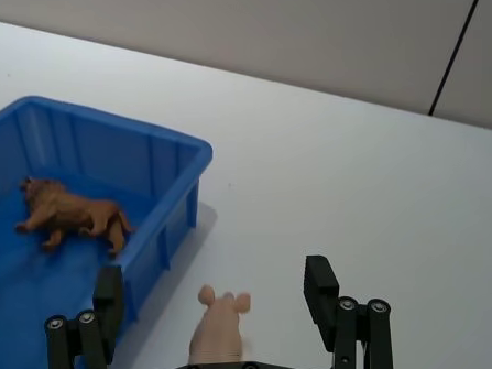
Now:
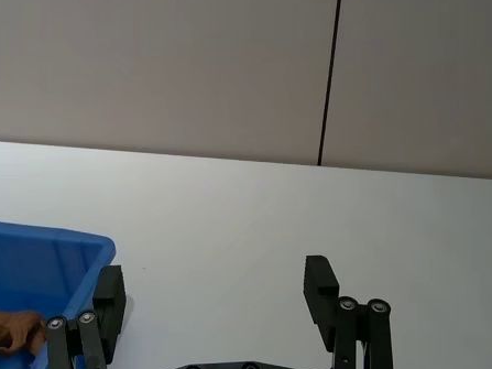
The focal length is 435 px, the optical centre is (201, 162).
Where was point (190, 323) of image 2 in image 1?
[273, 248]
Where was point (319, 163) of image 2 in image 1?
[431, 113]
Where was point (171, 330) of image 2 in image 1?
[252, 251]
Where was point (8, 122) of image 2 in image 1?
[105, 23]
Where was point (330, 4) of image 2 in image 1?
out of view
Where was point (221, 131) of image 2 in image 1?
[328, 62]
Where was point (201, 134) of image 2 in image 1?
[305, 63]
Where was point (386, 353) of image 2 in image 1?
on the gripper
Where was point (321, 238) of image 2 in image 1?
[426, 191]
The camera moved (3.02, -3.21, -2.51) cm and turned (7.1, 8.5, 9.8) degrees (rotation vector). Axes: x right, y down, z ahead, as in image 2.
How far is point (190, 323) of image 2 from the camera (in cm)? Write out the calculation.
In image 1: (273, 248)
Lens distortion: small
Corrected for the turn = (273, 248) rotated by (-7.1, -8.5, -9.8) degrees = (228, 295)
Parallax in x = 228 - 190 = 38 px
Pixels from centre = 228 - 201 = 27 px
Depth = (focal length · move right - pixels from centre · move ahead) / parallax = (435 · 3.02 - 27 · (-2.51)) / 38 = (1313.7 - (-67.77)) / 38 = 1381.47 / 38 = 36.4 cm
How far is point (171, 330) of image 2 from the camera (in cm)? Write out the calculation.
In image 1: (252, 251)
Lens distortion: small
Corrected for the turn = (252, 251) rotated by (-7.1, -8.5, -9.8) degrees = (207, 303)
Parallax in x = 207 - 171 = 36 px
Pixels from centre = 207 - 201 = 6 px
Depth = (focal length · move right - pixels from centre · move ahead) / parallax = (435 · 3.02 - 6 · (-2.51)) / 36 = (1313.7 - (-15.06)) / 36 = 1328.76 / 36 = 36.9 cm
